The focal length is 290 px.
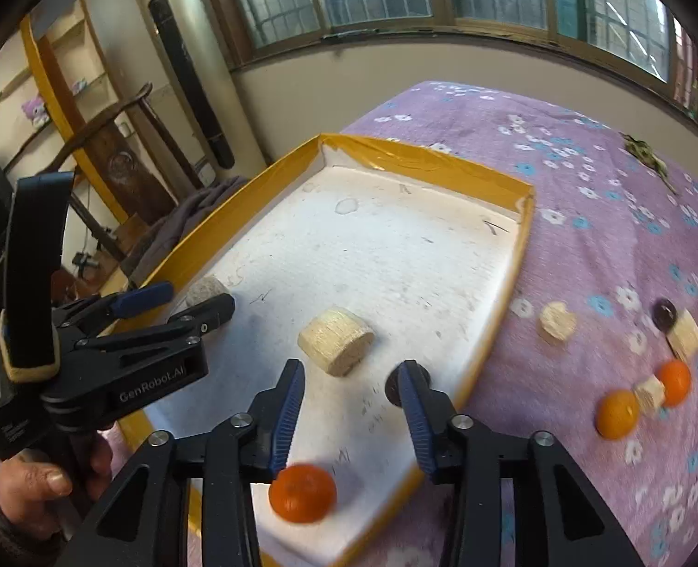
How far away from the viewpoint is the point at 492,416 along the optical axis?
0.134m

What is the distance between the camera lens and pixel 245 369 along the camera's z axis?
0.581 feet

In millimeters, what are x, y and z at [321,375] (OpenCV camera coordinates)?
(-17, 56, 168)

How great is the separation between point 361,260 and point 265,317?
0.275 ft

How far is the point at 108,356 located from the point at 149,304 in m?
0.102

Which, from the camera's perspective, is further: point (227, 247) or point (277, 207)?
point (277, 207)

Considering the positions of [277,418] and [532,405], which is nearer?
[277,418]

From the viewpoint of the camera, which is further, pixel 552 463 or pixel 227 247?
pixel 227 247

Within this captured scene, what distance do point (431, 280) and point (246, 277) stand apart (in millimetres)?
147

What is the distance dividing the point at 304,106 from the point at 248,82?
18.47 inches

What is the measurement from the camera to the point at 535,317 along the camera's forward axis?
0.539 ft

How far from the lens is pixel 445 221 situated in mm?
228

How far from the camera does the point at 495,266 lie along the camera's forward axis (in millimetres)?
194

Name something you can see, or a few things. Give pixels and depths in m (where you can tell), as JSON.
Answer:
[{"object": "dark fruit", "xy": [664, 312]}, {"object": "orange", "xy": [302, 493], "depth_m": 0.105}, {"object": "pale yellow fruit chunk", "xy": [336, 341], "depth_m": 0.147}]

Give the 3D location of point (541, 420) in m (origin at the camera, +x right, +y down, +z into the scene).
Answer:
(0.112, 0.078, 0.124)

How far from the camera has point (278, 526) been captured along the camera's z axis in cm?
11.3

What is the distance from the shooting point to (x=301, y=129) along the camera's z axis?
1596 millimetres

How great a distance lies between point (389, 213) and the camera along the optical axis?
244mm
